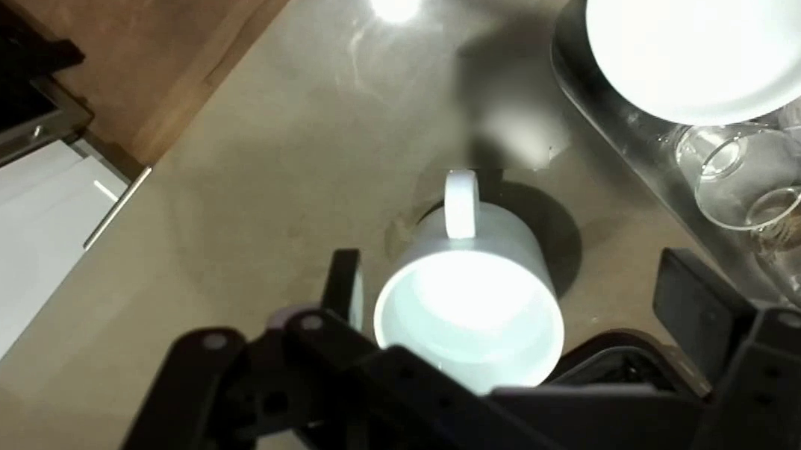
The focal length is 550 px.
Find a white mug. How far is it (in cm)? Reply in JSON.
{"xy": [468, 307], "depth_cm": 26.8}
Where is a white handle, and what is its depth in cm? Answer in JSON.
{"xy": [461, 189], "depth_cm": 24.6}
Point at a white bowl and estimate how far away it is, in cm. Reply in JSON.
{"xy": [723, 25], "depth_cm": 37.3}
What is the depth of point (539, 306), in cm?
25.3
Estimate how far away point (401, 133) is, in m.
0.29
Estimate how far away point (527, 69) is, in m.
0.27
